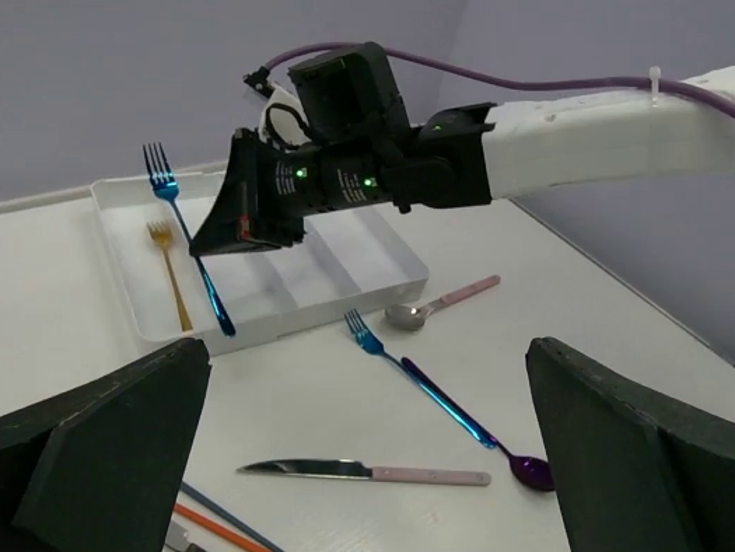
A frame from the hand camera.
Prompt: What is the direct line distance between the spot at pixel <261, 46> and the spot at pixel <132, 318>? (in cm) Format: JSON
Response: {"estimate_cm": 42.5}

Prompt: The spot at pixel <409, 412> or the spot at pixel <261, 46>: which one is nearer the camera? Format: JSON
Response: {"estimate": "spot at pixel <409, 412>"}

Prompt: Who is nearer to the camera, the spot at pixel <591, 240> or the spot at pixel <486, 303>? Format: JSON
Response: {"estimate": "spot at pixel <486, 303>"}

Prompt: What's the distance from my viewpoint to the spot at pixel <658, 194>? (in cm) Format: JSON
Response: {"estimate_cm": 78.7}

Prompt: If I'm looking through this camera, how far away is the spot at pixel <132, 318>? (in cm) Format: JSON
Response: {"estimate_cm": 53.8}

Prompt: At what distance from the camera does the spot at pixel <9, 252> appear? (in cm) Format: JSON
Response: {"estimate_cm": 59.8}

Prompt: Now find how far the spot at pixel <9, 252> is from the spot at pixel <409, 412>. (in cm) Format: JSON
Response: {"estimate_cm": 46.0}

